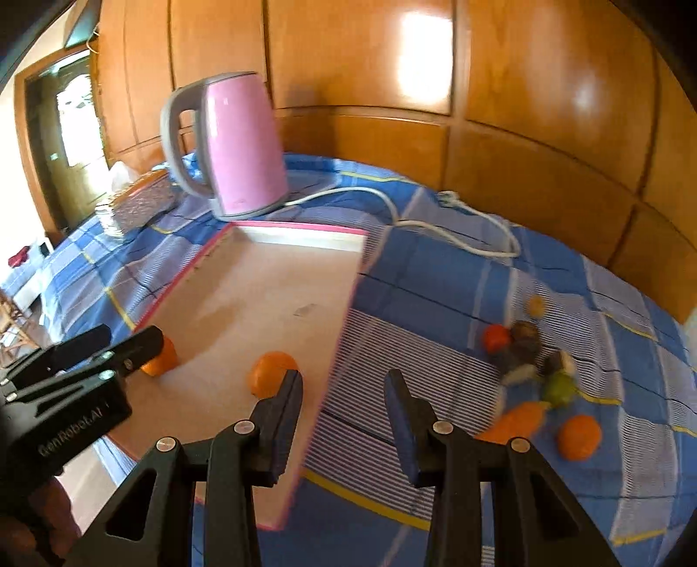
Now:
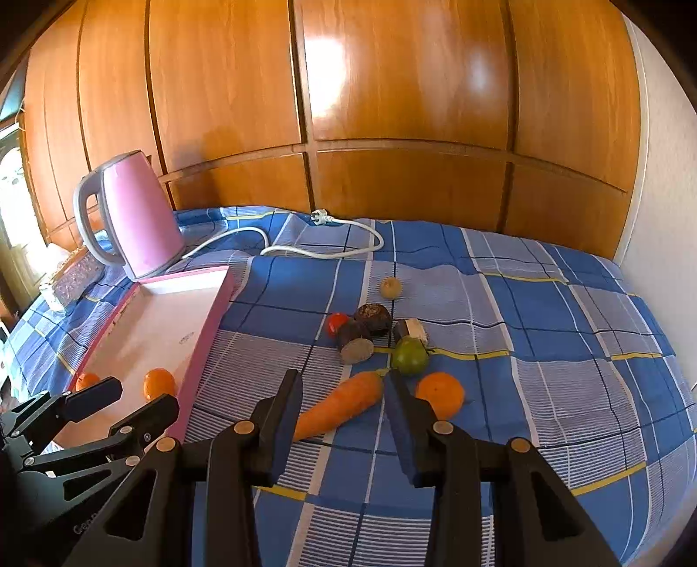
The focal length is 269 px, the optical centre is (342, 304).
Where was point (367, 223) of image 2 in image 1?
[501, 222]
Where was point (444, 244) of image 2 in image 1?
[572, 270]
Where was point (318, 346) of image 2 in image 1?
[473, 357]
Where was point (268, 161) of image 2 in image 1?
[404, 123]
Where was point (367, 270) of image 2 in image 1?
[512, 279]
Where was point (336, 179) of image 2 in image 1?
[475, 165]
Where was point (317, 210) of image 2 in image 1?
[447, 191]
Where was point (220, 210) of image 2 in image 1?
[335, 162]
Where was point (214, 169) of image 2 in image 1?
[335, 116]
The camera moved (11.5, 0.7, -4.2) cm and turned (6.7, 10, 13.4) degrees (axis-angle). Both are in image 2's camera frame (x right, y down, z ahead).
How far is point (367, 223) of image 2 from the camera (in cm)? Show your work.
Same point in image 1: (501, 222)
Lens distortion: too large to triangulate
Depth by eye ≈ 47.3 cm
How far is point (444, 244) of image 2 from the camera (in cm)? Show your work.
Same point in image 1: (572, 270)
Lens distortion: too large to triangulate
Depth by eye ≈ 41.4 cm
